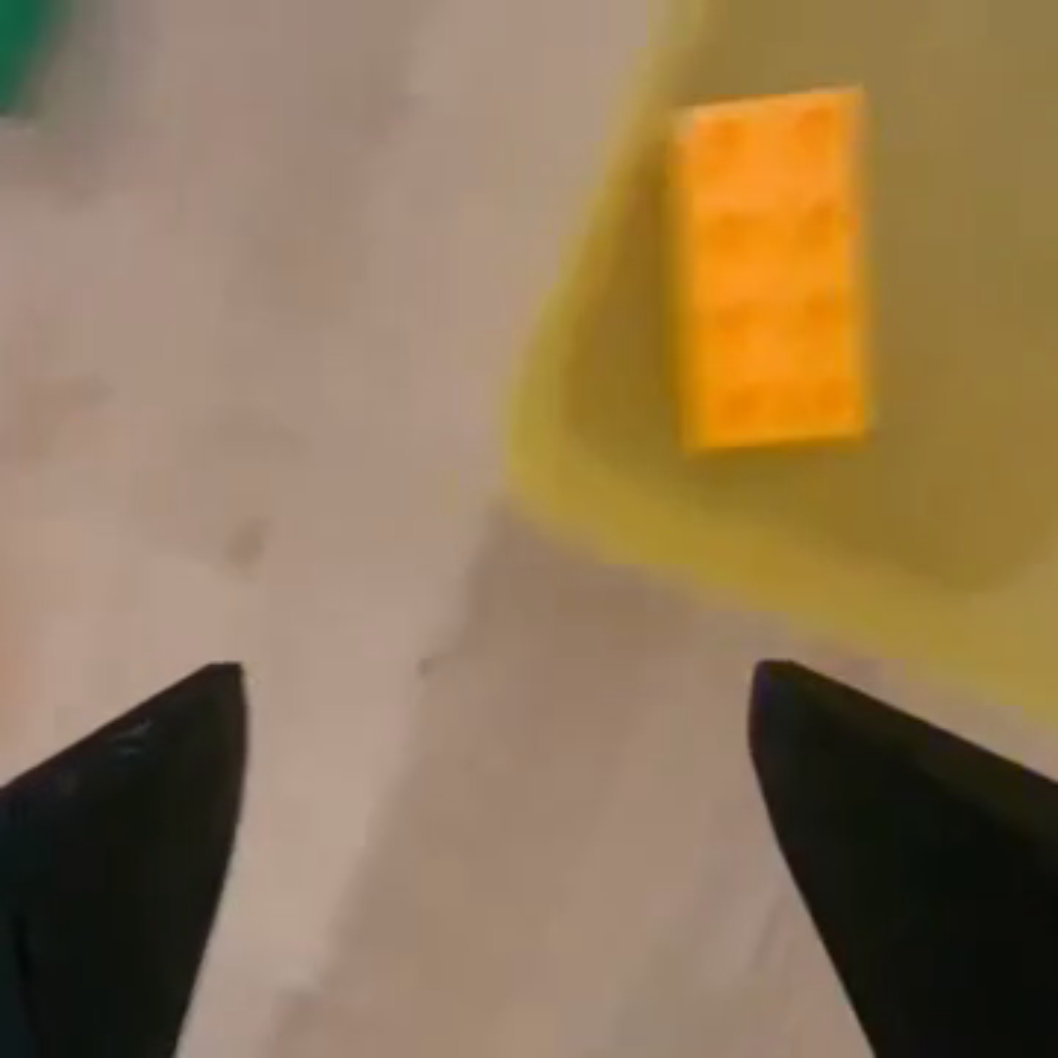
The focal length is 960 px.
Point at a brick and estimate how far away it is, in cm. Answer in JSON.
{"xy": [771, 265], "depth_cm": 17.8}
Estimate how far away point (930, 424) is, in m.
0.198
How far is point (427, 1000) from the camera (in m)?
0.238
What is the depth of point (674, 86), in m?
0.194
